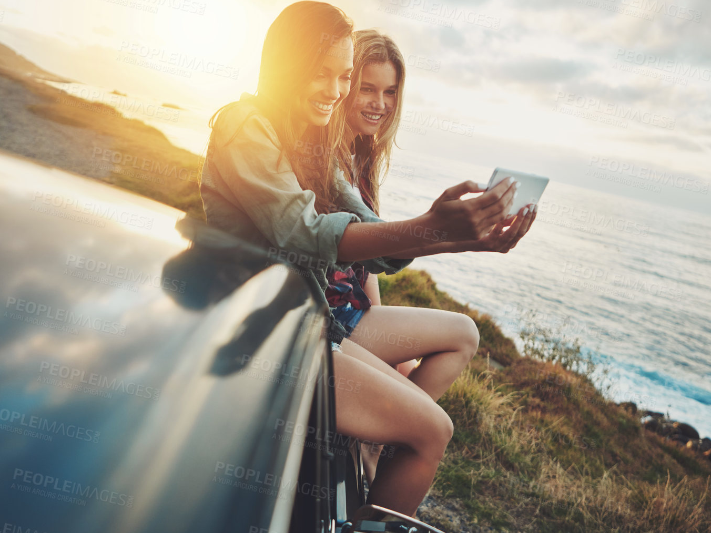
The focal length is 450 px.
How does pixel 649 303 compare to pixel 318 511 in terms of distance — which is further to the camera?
pixel 649 303

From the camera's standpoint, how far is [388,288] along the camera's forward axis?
31.8 feet

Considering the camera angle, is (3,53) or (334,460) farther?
(3,53)

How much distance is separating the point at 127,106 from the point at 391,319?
7.12 meters

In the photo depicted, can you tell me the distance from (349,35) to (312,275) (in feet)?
2.73

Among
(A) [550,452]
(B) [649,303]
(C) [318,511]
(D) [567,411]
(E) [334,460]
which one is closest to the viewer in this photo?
(C) [318,511]

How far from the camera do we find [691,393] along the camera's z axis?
1429cm

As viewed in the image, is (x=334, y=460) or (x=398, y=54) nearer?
(x=334, y=460)

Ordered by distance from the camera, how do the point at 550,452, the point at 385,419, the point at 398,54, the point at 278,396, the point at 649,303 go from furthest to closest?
1. the point at 649,303
2. the point at 550,452
3. the point at 398,54
4. the point at 385,419
5. the point at 278,396

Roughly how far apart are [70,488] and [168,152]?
7.49 meters

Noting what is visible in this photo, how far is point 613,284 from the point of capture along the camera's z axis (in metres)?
32.1

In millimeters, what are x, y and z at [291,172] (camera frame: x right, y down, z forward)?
(-189, -272, 1296)

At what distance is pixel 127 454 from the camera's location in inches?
21.2

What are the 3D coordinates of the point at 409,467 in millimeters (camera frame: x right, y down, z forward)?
(161, 611, 1366)

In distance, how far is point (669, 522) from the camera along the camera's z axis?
13.7 feet

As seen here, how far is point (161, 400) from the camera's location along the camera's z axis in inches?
25.2

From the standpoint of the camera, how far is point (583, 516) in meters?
3.82

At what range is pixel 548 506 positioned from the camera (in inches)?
155

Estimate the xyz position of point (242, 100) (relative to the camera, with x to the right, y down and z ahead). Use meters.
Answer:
(-0.37, -0.53, 1.43)

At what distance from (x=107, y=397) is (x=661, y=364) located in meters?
19.9

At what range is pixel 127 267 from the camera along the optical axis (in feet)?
3.31

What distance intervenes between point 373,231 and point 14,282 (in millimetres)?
830

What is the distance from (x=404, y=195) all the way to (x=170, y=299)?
132 ft
